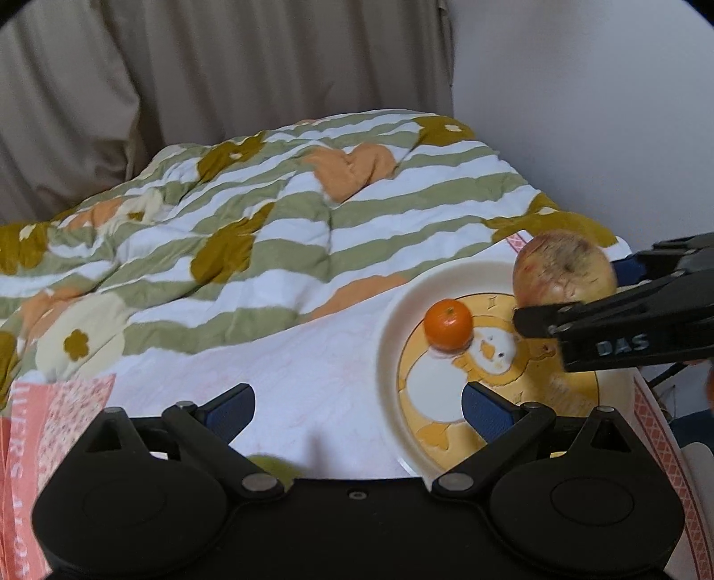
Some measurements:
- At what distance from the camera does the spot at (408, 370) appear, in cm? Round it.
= 24
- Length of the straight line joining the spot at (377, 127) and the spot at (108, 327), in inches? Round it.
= 35
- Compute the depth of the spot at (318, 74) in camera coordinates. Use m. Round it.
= 1.00
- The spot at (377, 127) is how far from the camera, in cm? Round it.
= 90
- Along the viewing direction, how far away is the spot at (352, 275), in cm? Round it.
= 56
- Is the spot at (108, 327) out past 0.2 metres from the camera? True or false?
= True
